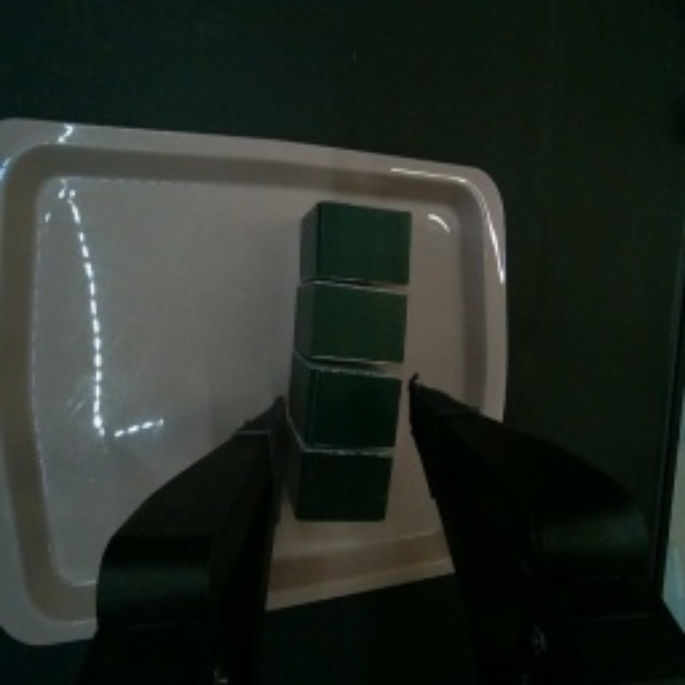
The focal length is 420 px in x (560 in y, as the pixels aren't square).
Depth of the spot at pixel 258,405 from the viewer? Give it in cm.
17.0
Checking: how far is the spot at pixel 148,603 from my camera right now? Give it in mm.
68
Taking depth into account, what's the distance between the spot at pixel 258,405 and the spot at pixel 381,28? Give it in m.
0.133
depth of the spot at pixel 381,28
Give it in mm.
183
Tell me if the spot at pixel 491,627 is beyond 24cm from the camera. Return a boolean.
False
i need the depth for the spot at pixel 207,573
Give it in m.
0.069
